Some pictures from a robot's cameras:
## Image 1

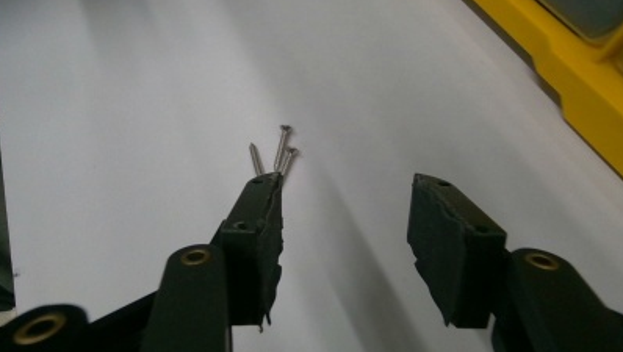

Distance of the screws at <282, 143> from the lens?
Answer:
That's 17.5 cm.
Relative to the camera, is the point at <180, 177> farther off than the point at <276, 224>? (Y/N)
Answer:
Y
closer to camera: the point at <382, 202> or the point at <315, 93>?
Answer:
It's the point at <382, 202>.
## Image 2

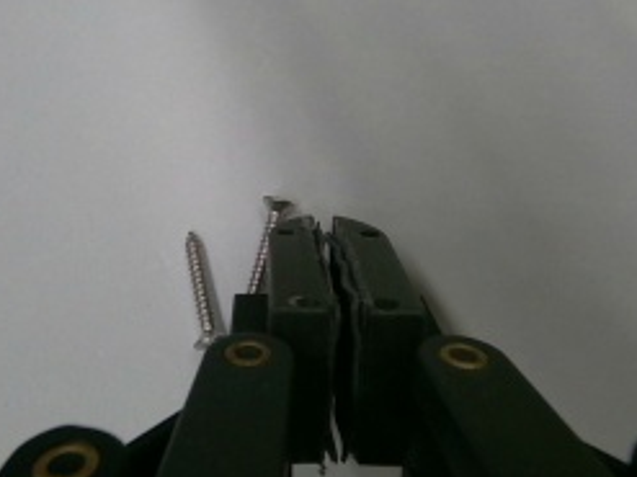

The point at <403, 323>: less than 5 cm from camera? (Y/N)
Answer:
N
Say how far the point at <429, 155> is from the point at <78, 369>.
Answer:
Close to 8.4 cm.
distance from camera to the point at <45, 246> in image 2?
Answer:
Estimated at 11.4 cm.
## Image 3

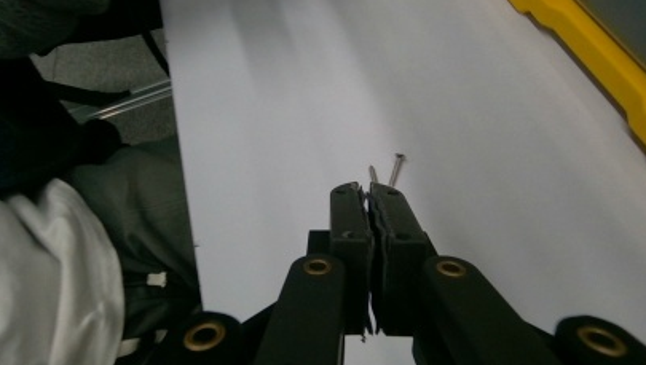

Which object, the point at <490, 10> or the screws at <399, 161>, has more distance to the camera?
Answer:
the point at <490, 10>
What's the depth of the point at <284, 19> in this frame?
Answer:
Maybe 30.5 cm.
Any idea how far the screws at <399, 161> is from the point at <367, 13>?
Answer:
Roughly 14.6 cm.
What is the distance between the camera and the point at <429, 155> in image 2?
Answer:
Maybe 12.1 cm.
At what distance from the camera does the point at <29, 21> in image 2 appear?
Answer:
13.0 cm, roughly.
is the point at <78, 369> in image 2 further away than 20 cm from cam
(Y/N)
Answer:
N
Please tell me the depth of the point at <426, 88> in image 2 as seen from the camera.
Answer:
Maybe 12.6 cm.
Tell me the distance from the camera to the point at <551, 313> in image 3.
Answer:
Close to 16.7 cm.
